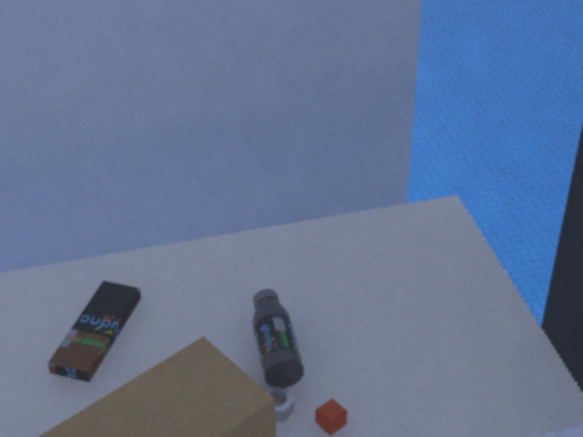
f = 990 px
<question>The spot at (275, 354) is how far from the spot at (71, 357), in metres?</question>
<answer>0.228 m</answer>
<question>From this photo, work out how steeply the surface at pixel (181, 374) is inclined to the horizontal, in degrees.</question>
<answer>0 deg</answer>
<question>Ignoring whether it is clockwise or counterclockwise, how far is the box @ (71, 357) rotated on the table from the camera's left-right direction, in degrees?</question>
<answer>73 deg</answer>
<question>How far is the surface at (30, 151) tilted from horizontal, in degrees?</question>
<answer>90 deg</answer>
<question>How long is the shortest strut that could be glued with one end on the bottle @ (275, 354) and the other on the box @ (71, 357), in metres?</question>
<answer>0.139 m</answer>
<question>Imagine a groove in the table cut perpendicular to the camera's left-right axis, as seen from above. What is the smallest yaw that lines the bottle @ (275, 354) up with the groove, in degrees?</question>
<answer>10 deg</answer>
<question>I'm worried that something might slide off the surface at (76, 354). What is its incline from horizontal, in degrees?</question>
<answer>0 deg</answer>
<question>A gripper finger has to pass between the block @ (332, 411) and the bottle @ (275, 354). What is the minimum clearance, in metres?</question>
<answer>0.049 m</answer>
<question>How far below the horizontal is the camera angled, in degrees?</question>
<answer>39 deg</answer>
